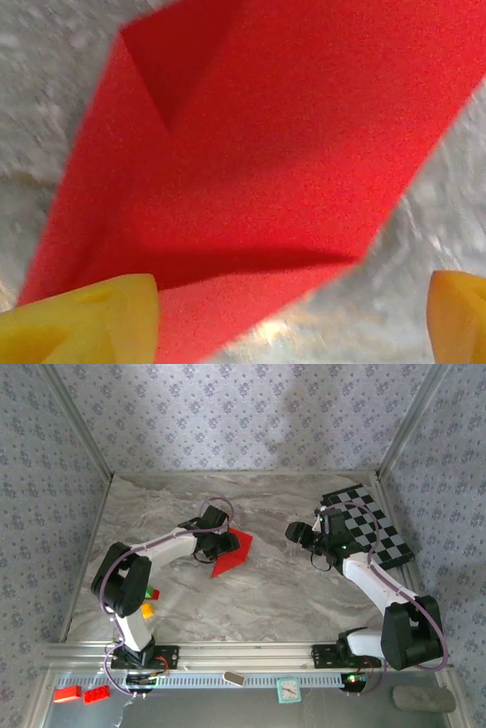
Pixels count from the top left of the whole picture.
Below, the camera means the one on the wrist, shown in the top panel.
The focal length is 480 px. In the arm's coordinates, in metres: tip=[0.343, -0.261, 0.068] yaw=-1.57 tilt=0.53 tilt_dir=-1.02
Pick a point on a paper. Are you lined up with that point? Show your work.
Paper: pixel (303, 109)
Spot straight below the gripper: (221, 222)
Error right in the image ≈ 0.024 m
Error up in the image ≈ 0.031 m
Image right, in the arm's axes = (cos(yaw), sin(yaw)) = (cos(-1.57), sin(-1.57)) = (0.001, -1.000)
Image up, in the arm's axes = (-sin(yaw), cos(yaw)) = (1.000, 0.001)
Move = error right * image right + error up * image up = 0.024 * (0.001, -1.000) + 0.031 * (1.000, 0.001) = (0.031, -0.024) m
Target = tip + move = (0.343, -0.261) + (0.031, -0.024) = (0.374, -0.285) m
Distance to move = sqrt(0.031^2 + (-0.024)^2) = 0.039 m
Lined up (within 0.02 m)? 0.039 >= 0.02, so no
